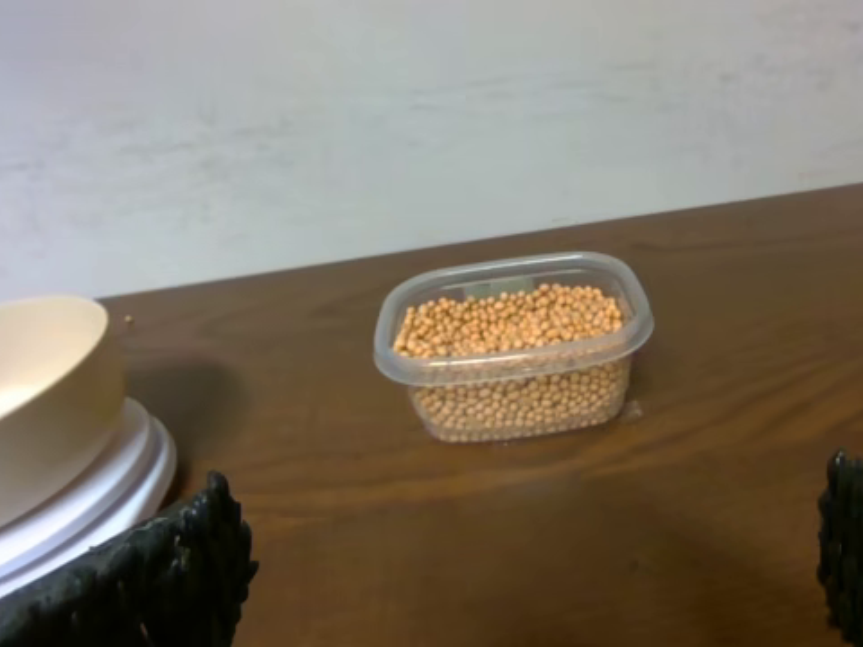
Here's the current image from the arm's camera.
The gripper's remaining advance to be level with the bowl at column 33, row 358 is 24.7 centimetres.
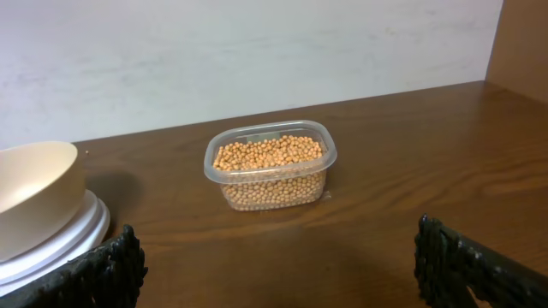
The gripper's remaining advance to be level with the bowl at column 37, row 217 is 14.4 centimetres.
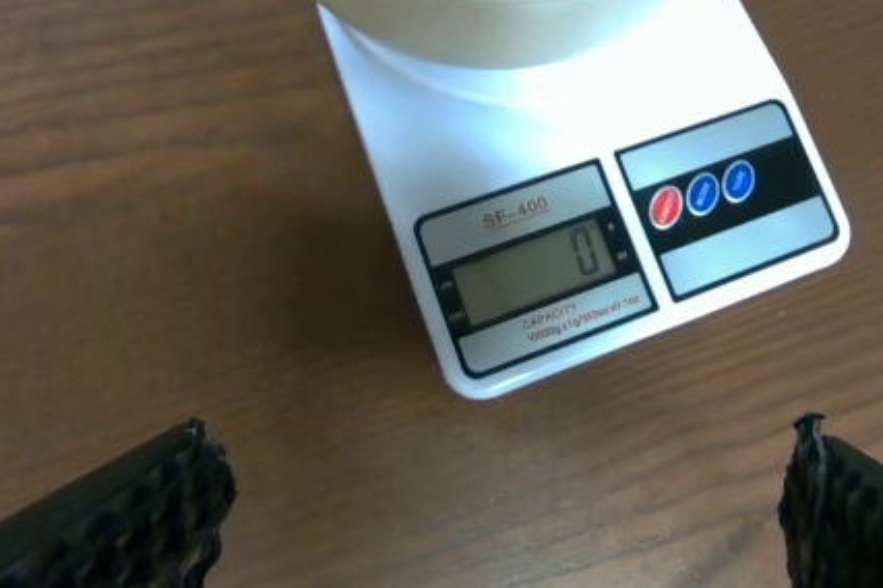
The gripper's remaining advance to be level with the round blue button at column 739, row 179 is 15.0 centimetres.
